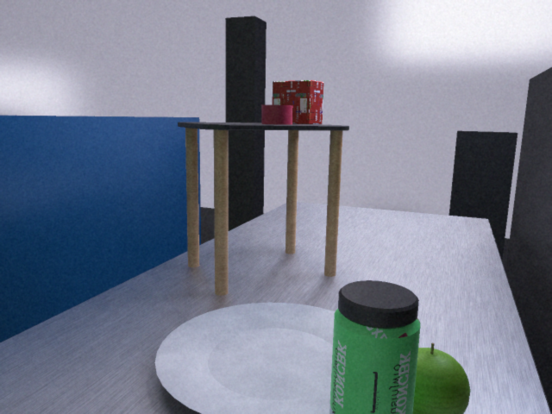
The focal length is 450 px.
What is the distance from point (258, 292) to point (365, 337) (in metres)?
0.423

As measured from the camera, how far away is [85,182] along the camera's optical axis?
3.700 ft

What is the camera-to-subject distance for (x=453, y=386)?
0.392 m

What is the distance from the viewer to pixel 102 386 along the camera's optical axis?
0.468 m

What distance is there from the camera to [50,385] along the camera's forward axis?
46.9 centimetres

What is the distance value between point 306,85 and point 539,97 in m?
0.597

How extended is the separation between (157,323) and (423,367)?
1.177ft

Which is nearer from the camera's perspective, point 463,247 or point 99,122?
point 463,247

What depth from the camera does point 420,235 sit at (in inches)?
43.61

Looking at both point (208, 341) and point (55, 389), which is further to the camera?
point (208, 341)

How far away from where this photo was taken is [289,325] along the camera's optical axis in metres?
0.600

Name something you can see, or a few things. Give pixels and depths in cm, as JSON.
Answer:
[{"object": "cylinder", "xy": [277, 115], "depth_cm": 74.0}, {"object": "box", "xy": [300, 99], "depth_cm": 82.3}, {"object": "jar", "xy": [374, 349], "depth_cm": 31.3}, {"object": "plate", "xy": [251, 360], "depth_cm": 51.7}]

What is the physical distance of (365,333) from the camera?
31.5 centimetres

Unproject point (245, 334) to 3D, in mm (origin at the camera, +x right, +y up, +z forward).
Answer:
(-39, -163, 578)

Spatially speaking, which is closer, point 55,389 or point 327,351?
point 55,389

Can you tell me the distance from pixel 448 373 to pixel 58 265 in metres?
0.948

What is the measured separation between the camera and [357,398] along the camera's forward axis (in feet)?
1.066

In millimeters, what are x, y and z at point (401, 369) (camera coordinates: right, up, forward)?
(88, -114, 318)
